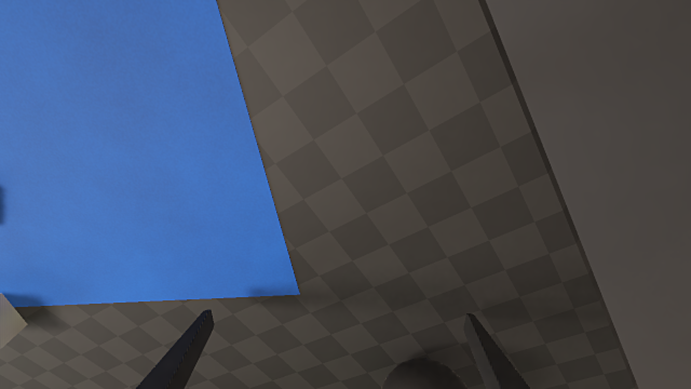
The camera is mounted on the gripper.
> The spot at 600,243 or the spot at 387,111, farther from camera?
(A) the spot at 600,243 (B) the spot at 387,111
(A)
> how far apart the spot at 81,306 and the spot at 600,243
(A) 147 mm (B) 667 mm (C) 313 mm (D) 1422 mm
(D)
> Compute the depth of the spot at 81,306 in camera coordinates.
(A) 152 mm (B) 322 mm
(A)
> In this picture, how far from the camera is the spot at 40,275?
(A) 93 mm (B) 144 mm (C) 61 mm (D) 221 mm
(B)
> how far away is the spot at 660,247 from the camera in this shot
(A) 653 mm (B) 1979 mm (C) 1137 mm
(C)
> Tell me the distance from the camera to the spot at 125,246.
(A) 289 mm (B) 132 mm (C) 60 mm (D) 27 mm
(B)
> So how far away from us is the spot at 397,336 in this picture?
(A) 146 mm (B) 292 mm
(A)
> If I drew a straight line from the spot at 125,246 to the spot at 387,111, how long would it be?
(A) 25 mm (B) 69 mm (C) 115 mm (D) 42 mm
(C)
